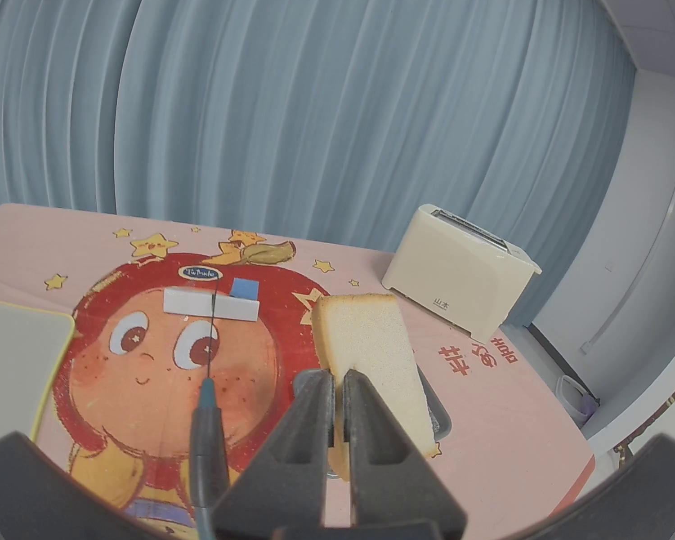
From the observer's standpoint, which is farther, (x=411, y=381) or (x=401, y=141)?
(x=401, y=141)

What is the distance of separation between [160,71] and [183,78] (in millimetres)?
111

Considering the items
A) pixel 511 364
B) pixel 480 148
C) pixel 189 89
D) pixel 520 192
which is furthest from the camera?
pixel 520 192

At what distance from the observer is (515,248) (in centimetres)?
37.5

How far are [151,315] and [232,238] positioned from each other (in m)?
0.238

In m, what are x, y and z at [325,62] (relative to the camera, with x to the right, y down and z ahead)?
(-0.039, -0.726, 0.647)

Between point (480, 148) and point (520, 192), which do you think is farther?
point (520, 192)

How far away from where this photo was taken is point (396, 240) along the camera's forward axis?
113.6 cm

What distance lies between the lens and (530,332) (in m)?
1.945

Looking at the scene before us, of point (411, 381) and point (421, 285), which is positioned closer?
point (411, 381)

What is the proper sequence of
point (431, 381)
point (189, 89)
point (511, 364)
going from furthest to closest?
point (189, 89)
point (511, 364)
point (431, 381)

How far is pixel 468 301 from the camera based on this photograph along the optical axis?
14.31 inches

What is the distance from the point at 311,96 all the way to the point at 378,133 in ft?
0.944

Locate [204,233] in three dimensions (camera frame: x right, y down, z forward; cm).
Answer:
(-26.2, -7.1, 42.2)

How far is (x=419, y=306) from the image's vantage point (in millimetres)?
420

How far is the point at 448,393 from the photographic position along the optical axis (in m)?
0.269

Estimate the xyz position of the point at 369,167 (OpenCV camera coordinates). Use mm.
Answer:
(131, -409, 888)

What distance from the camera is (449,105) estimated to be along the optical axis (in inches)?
32.02

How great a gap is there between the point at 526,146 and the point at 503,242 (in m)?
1.088

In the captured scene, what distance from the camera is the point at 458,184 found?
1026 mm

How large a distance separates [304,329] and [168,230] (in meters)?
0.333

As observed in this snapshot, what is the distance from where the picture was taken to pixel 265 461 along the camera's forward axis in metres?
0.047

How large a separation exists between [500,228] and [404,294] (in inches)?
46.90
